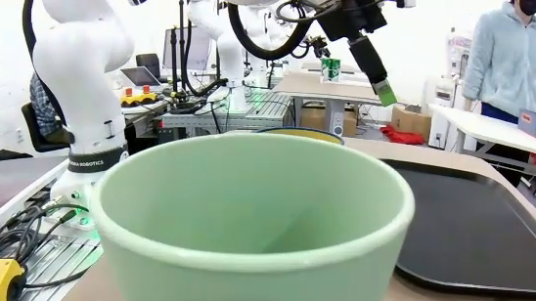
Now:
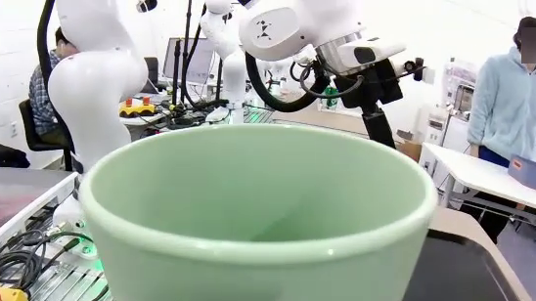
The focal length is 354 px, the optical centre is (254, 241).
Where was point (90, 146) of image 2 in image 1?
[80, 115]
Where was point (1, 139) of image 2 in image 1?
[7, 145]
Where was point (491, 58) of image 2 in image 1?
[484, 14]
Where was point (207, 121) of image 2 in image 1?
[209, 102]
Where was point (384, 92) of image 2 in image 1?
[367, 20]
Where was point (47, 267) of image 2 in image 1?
[44, 241]
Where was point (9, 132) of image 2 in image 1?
[15, 138]
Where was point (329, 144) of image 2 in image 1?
moved
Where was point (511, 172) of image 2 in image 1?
[521, 127]
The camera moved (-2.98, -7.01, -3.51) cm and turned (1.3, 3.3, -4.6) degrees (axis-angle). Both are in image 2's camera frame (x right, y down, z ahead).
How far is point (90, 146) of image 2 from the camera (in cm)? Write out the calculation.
Same point in image 1: (80, 115)
Lens distortion: too large to triangulate
Estimated depth ≈ 56.1 cm
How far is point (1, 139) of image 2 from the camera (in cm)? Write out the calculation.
Same point in image 1: (7, 145)
Lens distortion: too large to triangulate
Estimated depth ≈ 230.8 cm
